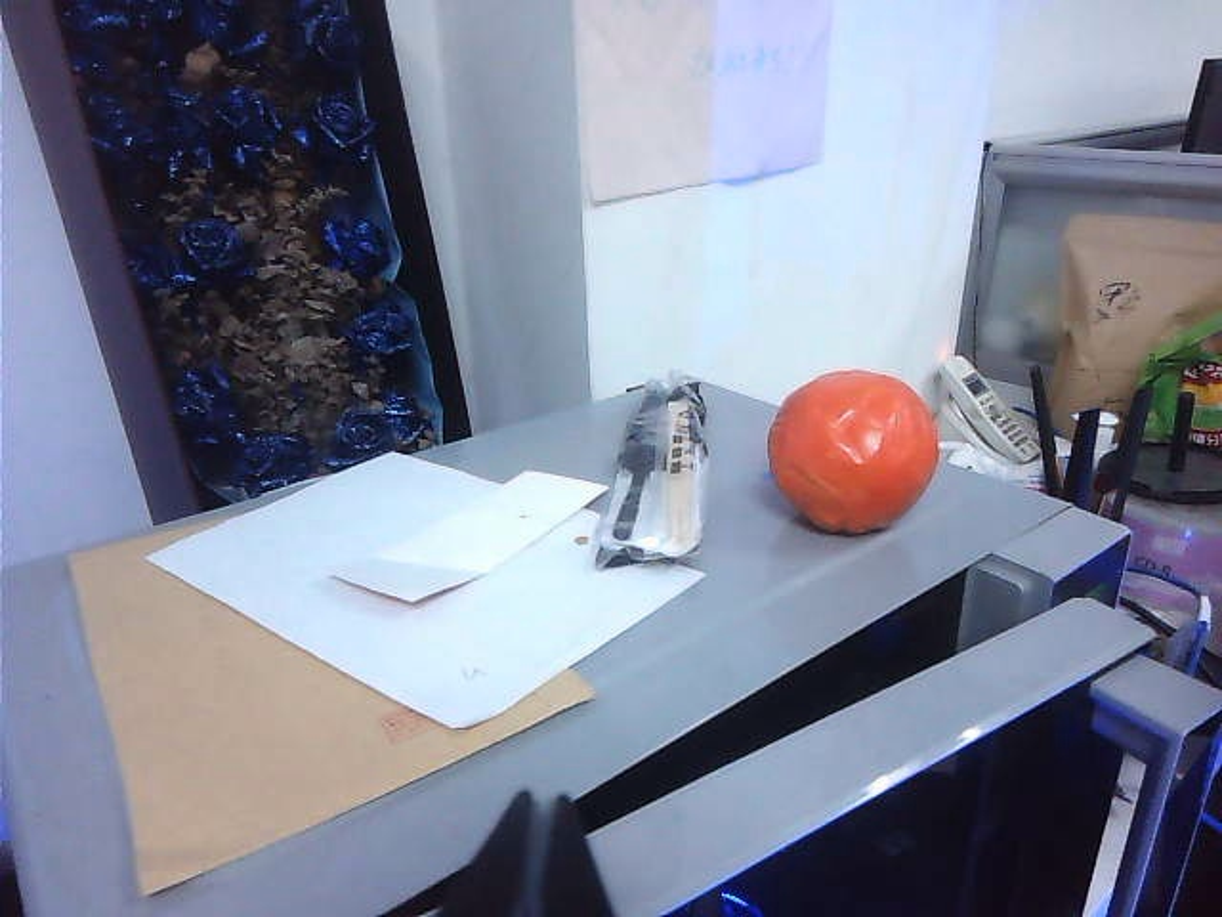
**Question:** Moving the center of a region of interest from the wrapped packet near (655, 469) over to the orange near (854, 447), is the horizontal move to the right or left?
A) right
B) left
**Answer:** A)

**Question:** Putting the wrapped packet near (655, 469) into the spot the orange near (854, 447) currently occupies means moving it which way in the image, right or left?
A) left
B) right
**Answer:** B)

